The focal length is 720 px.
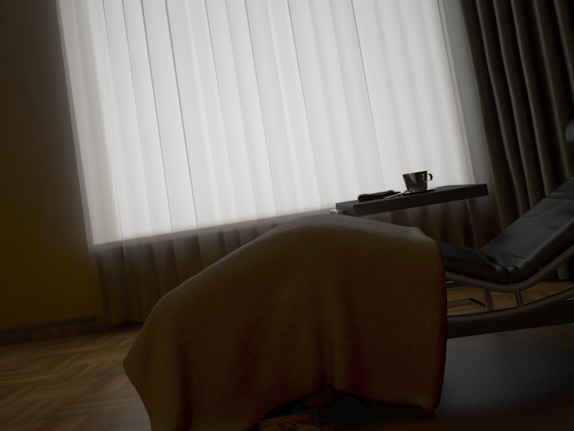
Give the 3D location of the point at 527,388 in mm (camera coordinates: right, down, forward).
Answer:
(629, 449, 1986)

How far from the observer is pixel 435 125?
12.2 feet

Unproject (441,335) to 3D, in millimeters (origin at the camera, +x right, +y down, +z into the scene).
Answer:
(389, 299, 1886)

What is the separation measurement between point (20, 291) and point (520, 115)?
2.81m

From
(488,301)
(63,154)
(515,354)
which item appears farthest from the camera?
(63,154)

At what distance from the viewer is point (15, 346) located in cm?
398

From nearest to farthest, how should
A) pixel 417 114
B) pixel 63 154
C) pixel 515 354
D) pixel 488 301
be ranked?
pixel 515 354 → pixel 488 301 → pixel 417 114 → pixel 63 154

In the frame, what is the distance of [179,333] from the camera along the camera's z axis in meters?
1.97

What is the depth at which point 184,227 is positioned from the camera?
386cm

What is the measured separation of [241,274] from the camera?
6.41 ft

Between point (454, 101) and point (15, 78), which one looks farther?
point (15, 78)

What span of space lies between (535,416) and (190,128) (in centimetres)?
248

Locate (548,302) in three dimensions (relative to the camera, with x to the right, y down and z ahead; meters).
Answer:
(0.66, 0.22, 1.91)

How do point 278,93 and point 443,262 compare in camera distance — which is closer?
point 443,262

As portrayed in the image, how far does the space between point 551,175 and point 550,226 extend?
1.36 metres

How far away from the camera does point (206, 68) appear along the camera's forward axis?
3.79m

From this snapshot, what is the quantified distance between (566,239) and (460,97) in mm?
1887

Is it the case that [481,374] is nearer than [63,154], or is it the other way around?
[481,374]

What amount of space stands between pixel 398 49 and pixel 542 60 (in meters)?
0.72

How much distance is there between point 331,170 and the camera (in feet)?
12.4

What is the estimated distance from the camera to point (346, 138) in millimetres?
3773

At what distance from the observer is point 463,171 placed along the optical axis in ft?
12.3

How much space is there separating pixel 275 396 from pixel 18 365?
6.26 feet
